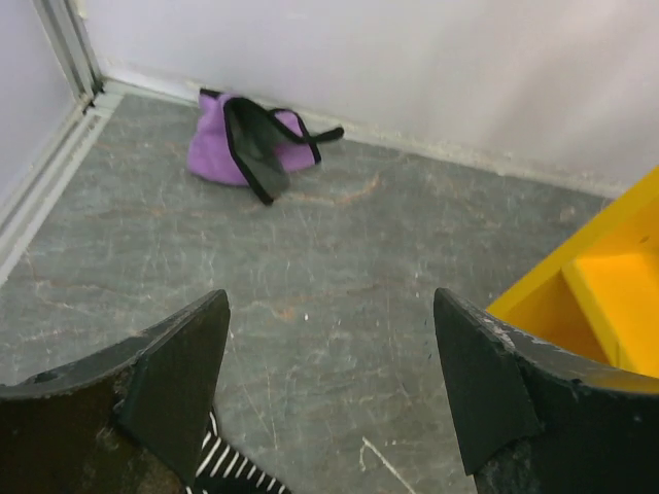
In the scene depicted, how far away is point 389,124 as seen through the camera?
0.531 metres

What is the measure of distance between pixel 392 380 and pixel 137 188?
0.339m

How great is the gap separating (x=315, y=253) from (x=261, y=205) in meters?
0.087

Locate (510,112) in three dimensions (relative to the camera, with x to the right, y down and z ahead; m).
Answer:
(0.215, -0.165, 0.493)

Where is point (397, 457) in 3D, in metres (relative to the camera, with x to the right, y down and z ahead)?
(0.053, 0.181, 0.342)

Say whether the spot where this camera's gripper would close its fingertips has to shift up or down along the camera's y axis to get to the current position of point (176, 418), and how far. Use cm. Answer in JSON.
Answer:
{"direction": "down", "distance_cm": 2.3}

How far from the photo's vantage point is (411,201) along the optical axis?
50.5 centimetres

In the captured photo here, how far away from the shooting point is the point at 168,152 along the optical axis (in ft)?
1.569

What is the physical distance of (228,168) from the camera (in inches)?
17.23

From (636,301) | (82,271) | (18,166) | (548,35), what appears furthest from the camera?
(18,166)

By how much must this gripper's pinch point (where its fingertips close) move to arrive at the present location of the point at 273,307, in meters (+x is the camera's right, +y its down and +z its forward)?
(-0.059, 0.041, 0.247)

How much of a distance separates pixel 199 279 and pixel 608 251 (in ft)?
1.119

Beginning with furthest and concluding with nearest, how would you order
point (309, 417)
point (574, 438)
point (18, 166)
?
point (18, 166) → point (309, 417) → point (574, 438)

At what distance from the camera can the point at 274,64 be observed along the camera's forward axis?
488 mm

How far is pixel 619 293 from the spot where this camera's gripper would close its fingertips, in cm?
19.2

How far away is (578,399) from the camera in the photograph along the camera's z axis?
0.061 meters

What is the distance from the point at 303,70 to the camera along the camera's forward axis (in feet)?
1.601

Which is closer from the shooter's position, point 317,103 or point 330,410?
point 330,410

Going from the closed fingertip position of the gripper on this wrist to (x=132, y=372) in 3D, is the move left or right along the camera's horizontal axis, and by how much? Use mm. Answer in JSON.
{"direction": "left", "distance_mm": 38}

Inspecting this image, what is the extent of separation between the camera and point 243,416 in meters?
0.339

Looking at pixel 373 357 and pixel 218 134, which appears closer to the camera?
pixel 373 357

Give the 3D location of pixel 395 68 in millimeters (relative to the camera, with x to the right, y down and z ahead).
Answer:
(70, -208, 467)

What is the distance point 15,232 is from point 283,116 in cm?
31.8

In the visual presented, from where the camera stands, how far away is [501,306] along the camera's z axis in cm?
32.0

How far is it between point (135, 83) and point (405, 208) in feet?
1.301

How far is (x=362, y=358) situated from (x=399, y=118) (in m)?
0.312
